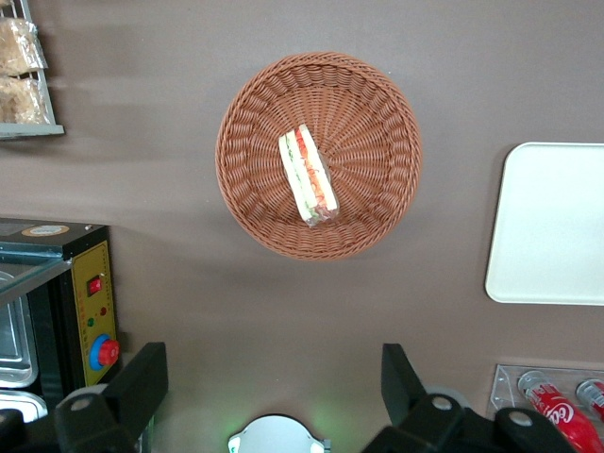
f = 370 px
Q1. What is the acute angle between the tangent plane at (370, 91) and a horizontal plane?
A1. Approximately 64 deg.

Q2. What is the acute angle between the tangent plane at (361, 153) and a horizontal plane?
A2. Approximately 4 deg.

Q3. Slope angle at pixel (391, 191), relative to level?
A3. Approximately 55 deg.

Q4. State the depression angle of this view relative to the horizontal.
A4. Approximately 75 deg.

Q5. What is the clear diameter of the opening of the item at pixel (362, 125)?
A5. Approximately 27.5 centimetres.

